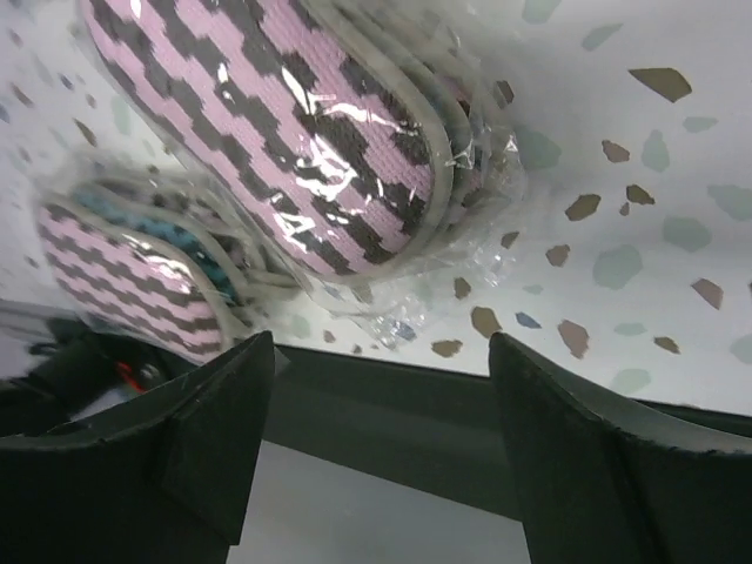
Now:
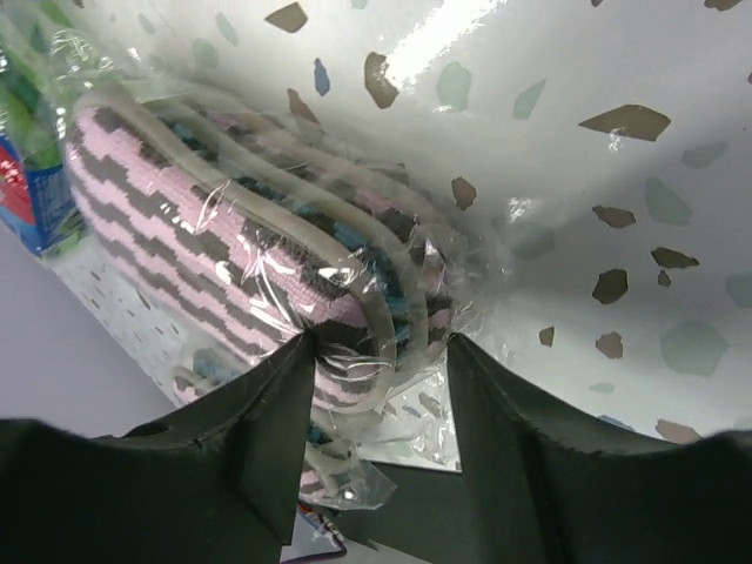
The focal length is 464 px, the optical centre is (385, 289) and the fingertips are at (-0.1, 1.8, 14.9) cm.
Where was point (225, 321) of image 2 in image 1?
[252, 156]
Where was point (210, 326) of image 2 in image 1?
[224, 157]
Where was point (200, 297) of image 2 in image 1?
[232, 122]
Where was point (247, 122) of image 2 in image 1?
out of view
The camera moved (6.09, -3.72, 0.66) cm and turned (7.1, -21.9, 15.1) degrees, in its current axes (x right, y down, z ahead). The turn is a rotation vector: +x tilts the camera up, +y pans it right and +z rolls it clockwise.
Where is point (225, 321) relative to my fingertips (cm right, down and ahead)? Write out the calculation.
Same point in image 1: (252, 156)
Lens distortion: small
Without the rotation = (252, 156) rotated by (-7.1, 21.9, -15.1) degrees = (412, 235)
Shift in x = 412 - 225 = 187 px
Pixels from centre = 412 - 385 = 27 px
Depth = (focal length × move right - pixels from centre × move ahead) / shift = (464 × 6.09 - 27 × 0.66) / 187 = (2825.76 - 17.82) / 187 = 2807.94 / 187 = 15.0 cm
Right of the camera = (x - centre x) × depth / focal length = (225 - 385) × 15.0 / 464 = -5.2 cm
Down from the camera = (y - centre y) × depth / focal length = (321 - 289) × 15.0 / 464 = 1.0 cm
From the fingertips = (right, down, depth) - fingertips = (-5.2, 1.0, 15.0) - (-0.1, 1.8, 14.9) = (-5.1, -0.8, 0.1) cm
If I closed now, would that point be between the fingertips? no
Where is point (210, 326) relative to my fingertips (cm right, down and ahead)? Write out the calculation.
Same point in image 1: (224, 157)
Lens distortion: small
Without the rotation = (224, 157) rotated by (-7.1, 21.9, -15.1) degrees = (388, 244)
Shift in x = 388 - 210 = 178 px
Pixels from centre = 388 - 385 = 3 px
Depth = (focal length × move right - pixels from centre × move ahead) / shift = (464 × 6.09 - 3 × 0.66) / 178 = (2825.76 - 1.98) / 178 = 2823.78 / 178 = 15.9 cm
Right of the camera = (x - centre x) × depth / focal length = (210 - 385) × 15.9 / 464 = -6.0 cm
Down from the camera = (y - centre y) × depth / focal length = (326 - 289) × 15.9 / 464 = 1.3 cm
From the fingertips = (right, down, depth) - fingertips = (-6.0, 1.3, 15.9) - (-0.1, 1.8, 14.9) = (-5.9, -0.5, 1.0) cm
If I closed now, would that point be between the fingertips? no
